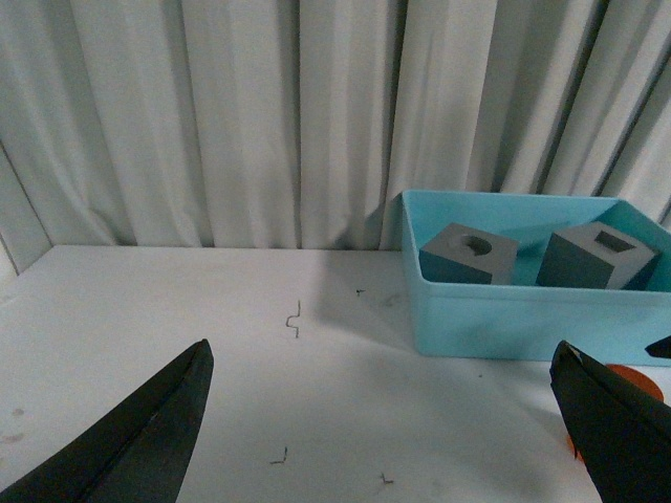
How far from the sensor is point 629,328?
0.423m

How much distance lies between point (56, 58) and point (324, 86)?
329 millimetres

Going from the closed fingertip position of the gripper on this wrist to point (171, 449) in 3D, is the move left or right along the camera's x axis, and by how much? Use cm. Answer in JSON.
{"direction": "left", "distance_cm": 4.1}

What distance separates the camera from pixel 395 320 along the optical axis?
1.702 feet

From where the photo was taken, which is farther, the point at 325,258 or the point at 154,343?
the point at 325,258

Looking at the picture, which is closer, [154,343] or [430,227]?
[154,343]

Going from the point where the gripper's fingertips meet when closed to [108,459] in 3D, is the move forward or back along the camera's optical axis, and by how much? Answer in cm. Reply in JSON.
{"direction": "back", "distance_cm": 3.8}

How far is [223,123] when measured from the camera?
1.749 feet

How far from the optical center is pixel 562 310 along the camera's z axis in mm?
412

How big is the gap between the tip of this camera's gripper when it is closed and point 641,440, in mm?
55

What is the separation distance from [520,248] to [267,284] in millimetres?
383

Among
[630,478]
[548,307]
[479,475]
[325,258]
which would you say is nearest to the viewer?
[630,478]

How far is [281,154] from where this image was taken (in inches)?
22.33

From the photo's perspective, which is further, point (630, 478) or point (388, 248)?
point (388, 248)

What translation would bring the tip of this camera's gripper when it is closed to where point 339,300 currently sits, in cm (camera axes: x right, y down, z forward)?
(-0.4, 3.4, 44.9)

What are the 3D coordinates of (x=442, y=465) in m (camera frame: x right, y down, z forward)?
(0.092, 0.178, 0.355)

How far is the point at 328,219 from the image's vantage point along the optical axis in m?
0.627

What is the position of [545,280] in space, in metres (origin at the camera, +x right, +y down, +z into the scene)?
(0.282, 0.030, 0.558)

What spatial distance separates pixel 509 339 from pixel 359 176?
0.289 meters

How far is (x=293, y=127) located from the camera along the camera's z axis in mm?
548

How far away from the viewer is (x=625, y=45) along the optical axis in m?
0.483

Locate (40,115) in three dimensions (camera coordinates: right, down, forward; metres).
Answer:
(-0.379, -0.182, 0.533)

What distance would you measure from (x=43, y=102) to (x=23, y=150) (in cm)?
8.0

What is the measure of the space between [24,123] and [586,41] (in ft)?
2.329

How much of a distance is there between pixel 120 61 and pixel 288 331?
0.377 metres

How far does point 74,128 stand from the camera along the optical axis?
0.552m

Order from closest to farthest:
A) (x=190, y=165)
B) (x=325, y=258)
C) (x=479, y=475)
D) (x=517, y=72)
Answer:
(x=479, y=475) < (x=517, y=72) < (x=190, y=165) < (x=325, y=258)
